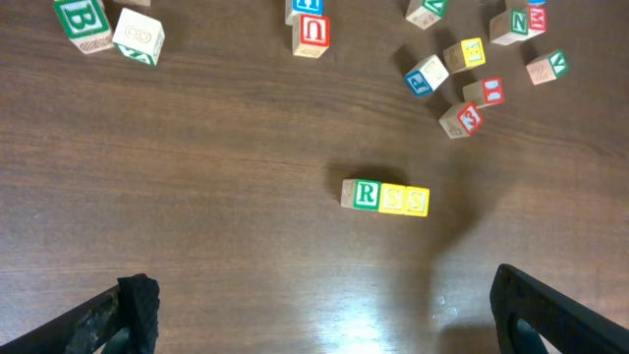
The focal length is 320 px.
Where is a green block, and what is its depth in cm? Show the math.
Pixel: (368, 187)
Endpoints: (365, 210), (368, 179)
Size in pixels = sqrt((368 - 365)^2 + (210 - 179)^2) = 31 px
Actual size: about 3.1 cm
Depth = focal length * actual size / size in pixels = 320 * 3.1 / 31 = 32.0 cm
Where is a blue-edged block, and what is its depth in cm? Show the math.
Pixel: (416, 82)
Endpoints: (410, 73), (426, 94)
Size in pixels = sqrt((426 - 410)^2 + (94 - 73)^2) = 26 px
Actual size: about 3.1 cm
Depth = focal length * actual size / size in pixels = 320 * 3.1 / 26 = 38.2 cm
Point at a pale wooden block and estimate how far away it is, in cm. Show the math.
Pixel: (311, 26)
Endpoints: (293, 35), (330, 37)
Size in pixels = sqrt((330 - 293)^2 + (37 - 35)^2) = 37 px
Actual size: about 3.6 cm
Depth = focal length * actual size / size in pixels = 320 * 3.6 / 37 = 31.1 cm
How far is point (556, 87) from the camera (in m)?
0.46
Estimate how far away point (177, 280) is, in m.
0.30
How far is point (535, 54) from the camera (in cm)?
44.7
